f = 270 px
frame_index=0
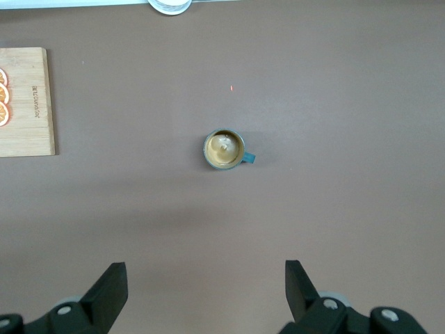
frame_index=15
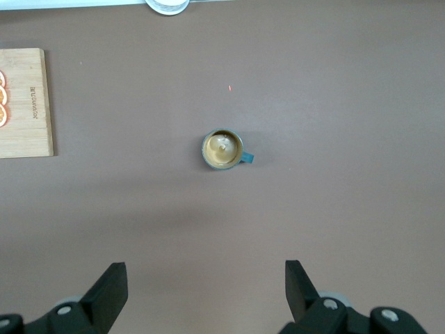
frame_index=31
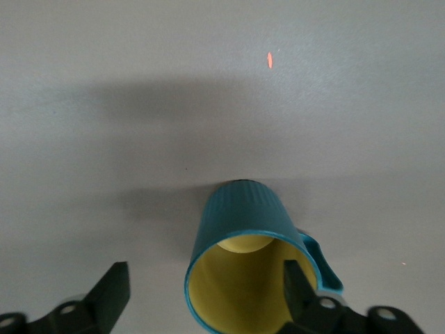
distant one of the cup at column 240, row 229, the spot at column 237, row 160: the spot at column 237, row 160
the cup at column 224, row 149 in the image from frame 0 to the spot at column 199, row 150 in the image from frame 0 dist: 0.056 metres
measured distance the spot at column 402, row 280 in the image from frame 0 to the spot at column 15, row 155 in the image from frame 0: 0.957 metres
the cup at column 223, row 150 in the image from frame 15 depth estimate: 0.617 metres
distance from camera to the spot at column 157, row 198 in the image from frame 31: 0.242 metres
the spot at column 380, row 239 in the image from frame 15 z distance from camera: 0.638 metres
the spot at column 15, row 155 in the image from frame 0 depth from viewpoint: 0.604 metres
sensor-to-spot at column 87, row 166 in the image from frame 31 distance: 0.235 metres
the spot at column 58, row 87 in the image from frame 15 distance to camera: 0.605 metres
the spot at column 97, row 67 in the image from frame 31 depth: 0.213 metres
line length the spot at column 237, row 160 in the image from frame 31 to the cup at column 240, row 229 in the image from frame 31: 0.088 metres
